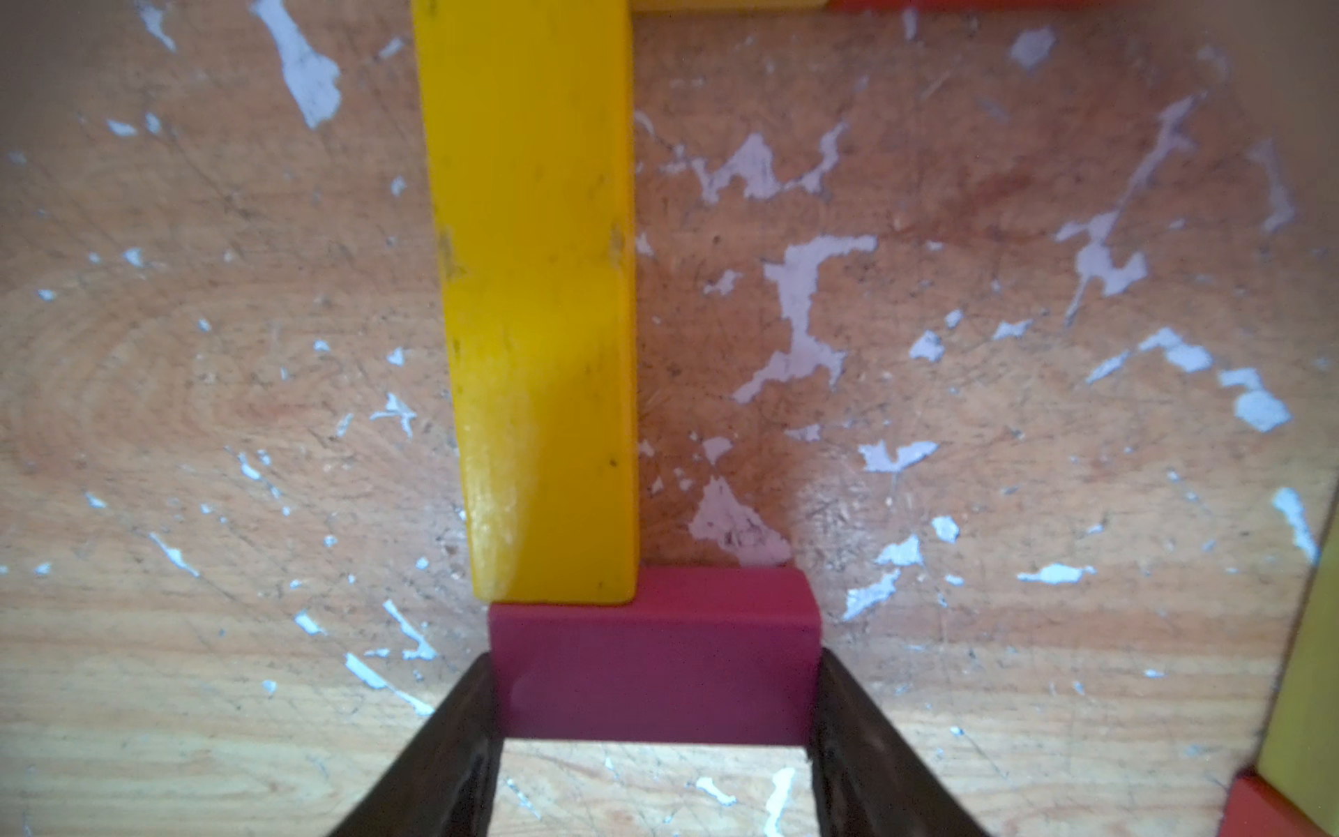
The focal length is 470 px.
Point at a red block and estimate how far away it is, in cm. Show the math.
Position in the image: (685, 667)
Edge pixels: (492, 653), (819, 656)
Apparent size = √((819 - 492)² + (656 - 653)²) = 327 px
Physical size ≈ 5.9 cm
Depth = focal length × physical size / apparent size = 470 × 5.9 / 327 = 8.5 cm
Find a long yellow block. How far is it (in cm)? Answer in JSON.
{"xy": [523, 65], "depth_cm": 6.6}
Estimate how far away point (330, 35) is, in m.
0.079
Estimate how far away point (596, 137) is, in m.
0.067
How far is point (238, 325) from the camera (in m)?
0.091
